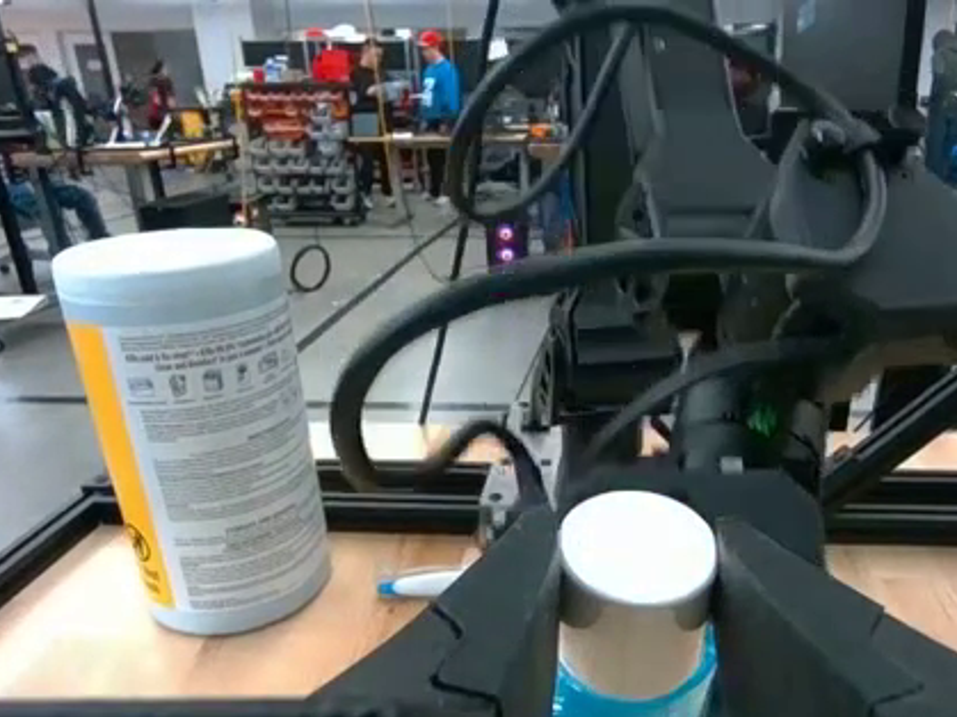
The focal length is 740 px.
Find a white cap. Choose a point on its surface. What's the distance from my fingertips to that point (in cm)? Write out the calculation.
Where the fingertips would meet: at (634, 546), depth ~ 11.0 cm
White cap: at (638, 544), depth ~ 10.0 cm
Forward = object depth - fingertip depth = 10.0 - 11.0 = -1.0 cm
Right of the fingertips ~ 0.0 cm
Down from the fingertips ~ -0.2 cm
Distance = sqrt(forward**2 + right**2 + down**2) = sqrt((-1.0)**2 + 0.0**2 + (-0.2)**2) = 1.0 cm
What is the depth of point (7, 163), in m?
3.747
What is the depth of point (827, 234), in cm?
19.9
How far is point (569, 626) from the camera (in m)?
0.100
